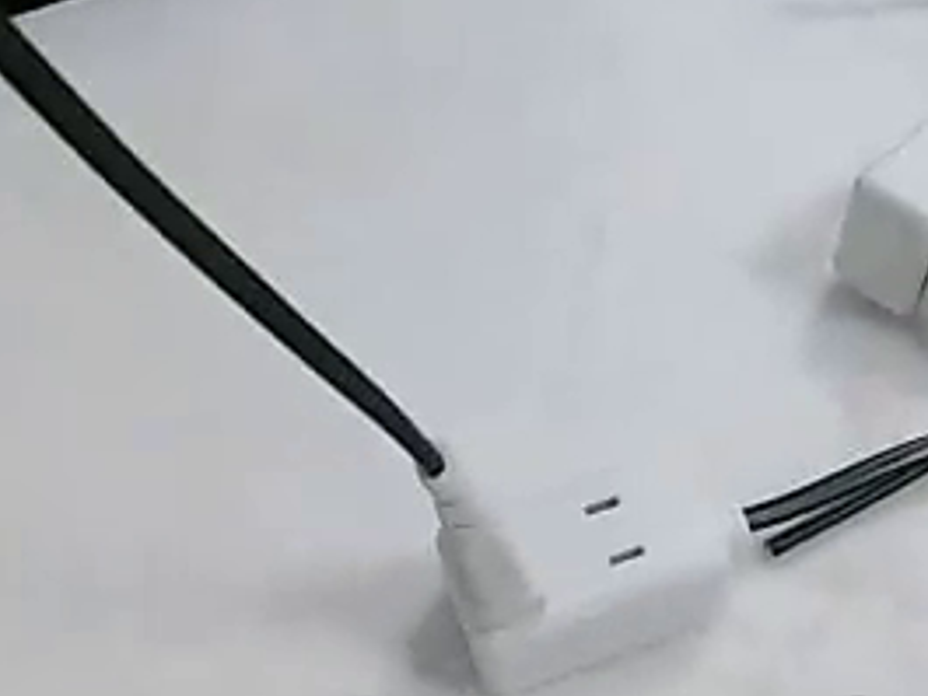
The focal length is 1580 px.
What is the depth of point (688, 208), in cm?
36.5
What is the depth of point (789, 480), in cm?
31.8
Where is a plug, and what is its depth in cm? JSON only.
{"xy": [576, 575], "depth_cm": 29.4}
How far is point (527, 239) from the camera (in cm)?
36.5
